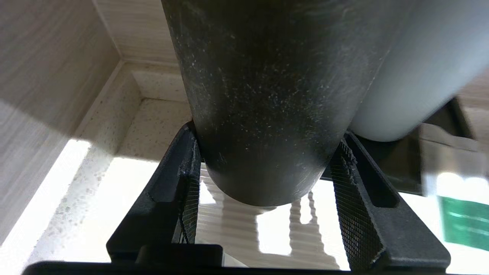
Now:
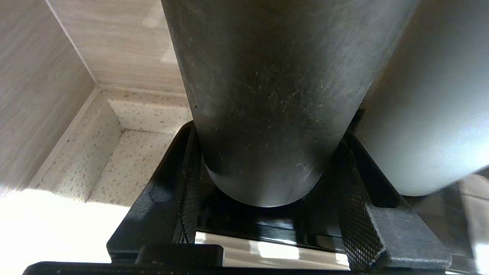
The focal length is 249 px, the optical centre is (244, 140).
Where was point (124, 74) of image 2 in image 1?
[145, 47]
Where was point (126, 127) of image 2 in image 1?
[145, 96]
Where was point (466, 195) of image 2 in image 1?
[423, 140]
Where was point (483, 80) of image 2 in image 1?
[412, 35]
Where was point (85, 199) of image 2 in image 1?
[115, 152]
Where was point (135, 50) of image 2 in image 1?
[155, 26]
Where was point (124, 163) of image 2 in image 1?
[145, 125]
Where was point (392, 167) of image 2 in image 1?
[362, 114]
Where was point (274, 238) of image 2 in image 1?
hidden
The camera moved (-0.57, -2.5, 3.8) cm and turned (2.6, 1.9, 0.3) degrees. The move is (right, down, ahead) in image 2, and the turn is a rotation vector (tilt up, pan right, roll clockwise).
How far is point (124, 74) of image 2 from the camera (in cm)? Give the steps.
Match in image 1: (145, 47)
Lens distortion: small
With the camera's turn undone = (145, 47) rotated by (-2.6, -1.9, -0.3) degrees = (137, 59)
Parallax in y = 59 - 74 = -15 px
Pixels from centre = 59 - 140 = -81 px
Depth = (focal length × move down - pixels from centre × move ahead) / parallax = (249 × (-2.5) - (-81) × 3.8) / (-15) = (-622.5 - (-307.8)) / (-15) = -314.7 / (-15) = 21.0 cm
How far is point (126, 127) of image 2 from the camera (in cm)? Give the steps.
Match in image 1: (145, 96)
Lens distortion: small
With the camera's turn undone = (145, 96) rotated by (-2.6, -1.9, -0.3) degrees = (136, 108)
Parallax in y = 108 - 127 = -19 px
Pixels from centre = 108 - 140 = -32 px
Depth = (focal length × move down - pixels from centre × move ahead) / parallax = (249 × (-2.5) - (-32) × 3.8) / (-19) = (-622.5 - (-121.6)) / (-19) = -500.9 / (-19) = 26.4 cm
